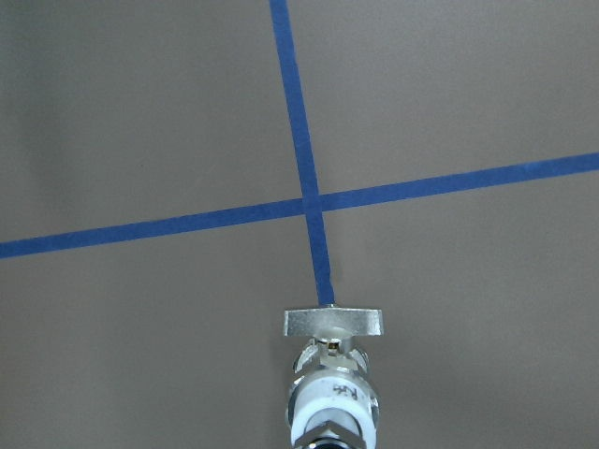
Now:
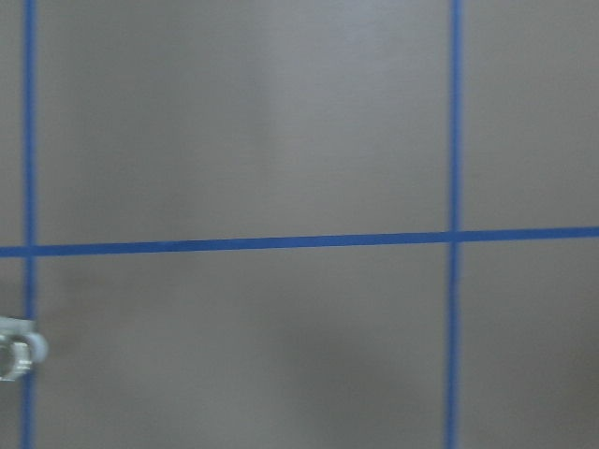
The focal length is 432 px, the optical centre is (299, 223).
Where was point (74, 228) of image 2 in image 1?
[246, 179]
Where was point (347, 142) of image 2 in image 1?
out of view
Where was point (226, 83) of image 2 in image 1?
out of view
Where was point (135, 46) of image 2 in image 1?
out of view
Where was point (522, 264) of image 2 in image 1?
out of view
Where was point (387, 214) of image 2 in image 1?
out of view
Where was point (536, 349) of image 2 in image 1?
out of view
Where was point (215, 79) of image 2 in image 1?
out of view
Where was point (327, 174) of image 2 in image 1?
out of view
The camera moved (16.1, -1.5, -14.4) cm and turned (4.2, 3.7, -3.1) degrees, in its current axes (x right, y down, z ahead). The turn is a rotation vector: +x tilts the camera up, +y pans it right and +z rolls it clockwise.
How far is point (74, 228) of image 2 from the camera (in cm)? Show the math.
In image 1: (246, 179)
Lens distortion: small
Without the rotation = (246, 179) rotated by (-4.2, -3.7, 3.1) degrees = (219, 207)
Parallax in x = 219 - 74 = 145 px
Pixels from centre = 219 - 299 = -80 px
Depth = (focal length * move right - pixels from centre * move ahead) / parallax = (432 * 16.1 - (-80) * (-14.4)) / 145 = (6955.2 - 1152) / 145 = 5803.2 / 145 = 40.0 cm
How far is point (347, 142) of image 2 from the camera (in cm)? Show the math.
In image 1: out of view, so can't triangulate
Depth ~ 39.5 cm
